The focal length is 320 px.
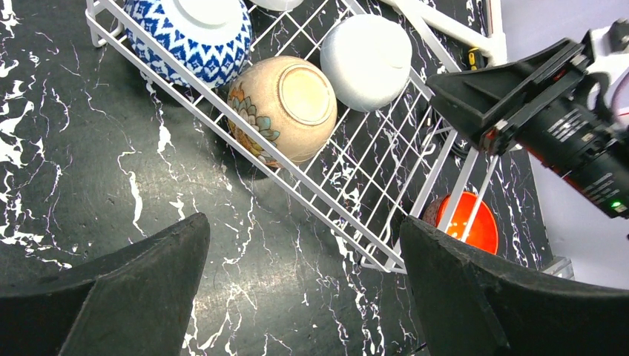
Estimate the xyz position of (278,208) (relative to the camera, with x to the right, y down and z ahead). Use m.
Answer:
(-0.036, 0.032, 0.385)

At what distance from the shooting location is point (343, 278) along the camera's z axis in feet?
1.376

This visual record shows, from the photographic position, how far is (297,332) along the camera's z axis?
37.8cm

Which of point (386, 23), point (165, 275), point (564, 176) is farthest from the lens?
point (386, 23)

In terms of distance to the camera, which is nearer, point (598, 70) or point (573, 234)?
point (598, 70)

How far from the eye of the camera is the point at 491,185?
609 millimetres

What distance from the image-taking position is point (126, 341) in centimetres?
8.1

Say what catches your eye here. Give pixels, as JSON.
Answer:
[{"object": "rack", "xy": [297, 186]}]

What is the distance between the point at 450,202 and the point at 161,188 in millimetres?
345

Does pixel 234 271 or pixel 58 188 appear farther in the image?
pixel 234 271

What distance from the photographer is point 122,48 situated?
27.3cm

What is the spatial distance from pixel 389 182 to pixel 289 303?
8.86 inches

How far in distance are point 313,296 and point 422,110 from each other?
1.145ft

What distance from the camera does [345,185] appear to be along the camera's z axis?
0.436 m

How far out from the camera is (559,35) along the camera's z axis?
660 mm

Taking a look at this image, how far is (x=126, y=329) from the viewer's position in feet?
0.267

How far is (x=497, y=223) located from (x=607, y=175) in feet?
1.214

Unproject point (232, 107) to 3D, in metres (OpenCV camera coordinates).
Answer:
(-0.072, -0.069, 0.301)
